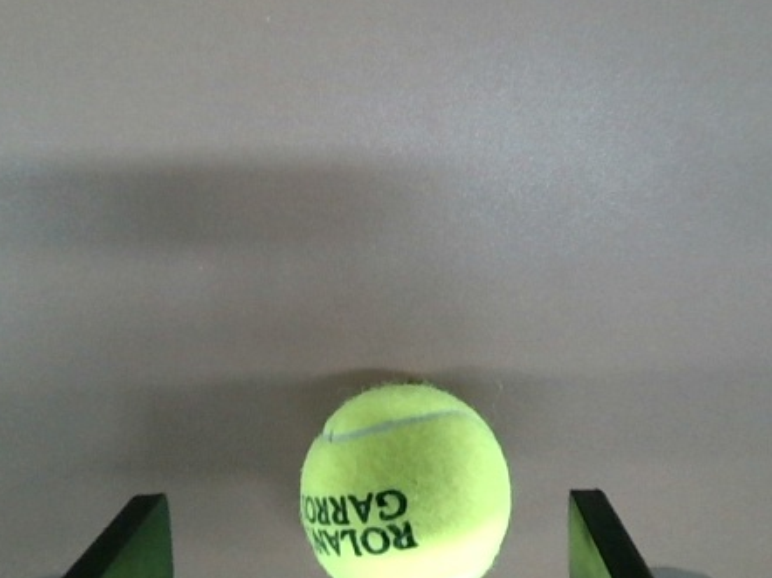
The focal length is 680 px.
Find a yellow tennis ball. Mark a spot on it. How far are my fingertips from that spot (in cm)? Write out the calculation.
Where the fingertips would meet: at (369, 503), depth ~ 16.4 cm
Yellow tennis ball: at (404, 472), depth ~ 19.3 cm
Forward = object depth - fingertip depth = 19.3 - 16.4 = 2.9 cm
Right of the fingertips ~ 0.8 cm
Down from the fingertips ~ 0.2 cm
Distance = sqrt(forward**2 + right**2 + down**2) = sqrt(2.9**2 + 0.8**2 + 0.2**2) = 3.0 cm
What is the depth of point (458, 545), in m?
0.192
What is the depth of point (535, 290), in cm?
24.3
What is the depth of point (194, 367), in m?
0.239
